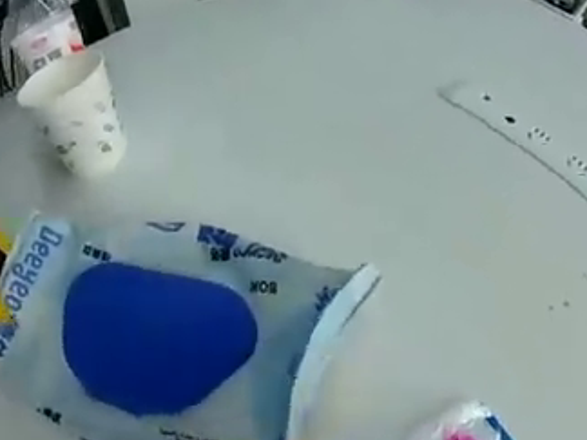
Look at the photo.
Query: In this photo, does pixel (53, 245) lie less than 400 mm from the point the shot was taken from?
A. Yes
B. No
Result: A
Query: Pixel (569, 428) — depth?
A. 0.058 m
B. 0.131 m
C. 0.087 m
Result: B
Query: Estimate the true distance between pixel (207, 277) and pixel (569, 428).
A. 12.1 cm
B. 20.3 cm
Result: B
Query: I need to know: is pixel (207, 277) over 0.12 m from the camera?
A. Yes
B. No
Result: A
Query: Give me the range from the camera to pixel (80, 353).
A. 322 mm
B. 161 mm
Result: B
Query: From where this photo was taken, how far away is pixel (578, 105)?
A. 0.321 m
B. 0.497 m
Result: A
